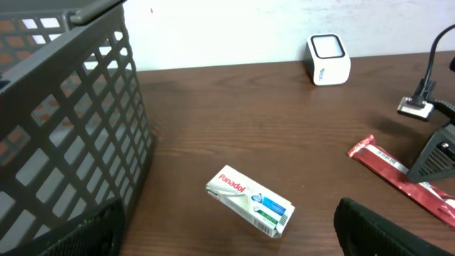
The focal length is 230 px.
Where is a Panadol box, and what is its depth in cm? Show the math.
Position in the image: (258, 205)
Edge pixels: (212, 178), (287, 223)
Span in the image = sqrt((287 - 212)^2 + (223 - 178)^2) = 87 px
Physical span: about 12.8 cm
Depth = focal length * physical span / span in the image = 230 * 12.8 / 87 = 33.8 cm
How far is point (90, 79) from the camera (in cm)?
21.8
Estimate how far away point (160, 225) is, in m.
0.338
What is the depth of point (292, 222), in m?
0.332
